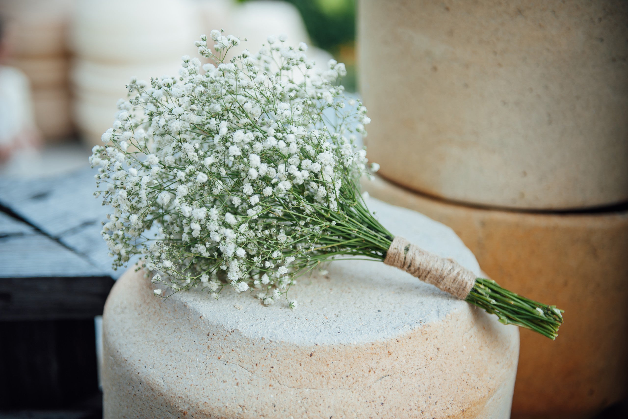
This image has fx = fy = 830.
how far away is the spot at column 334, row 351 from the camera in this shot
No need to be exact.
52 cm
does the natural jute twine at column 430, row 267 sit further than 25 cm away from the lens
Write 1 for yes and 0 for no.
1
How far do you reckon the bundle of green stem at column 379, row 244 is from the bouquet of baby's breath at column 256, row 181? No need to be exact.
10 cm
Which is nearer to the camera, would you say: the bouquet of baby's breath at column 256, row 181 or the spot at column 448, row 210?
The bouquet of baby's breath at column 256, row 181
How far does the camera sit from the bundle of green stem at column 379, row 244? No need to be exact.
57 cm
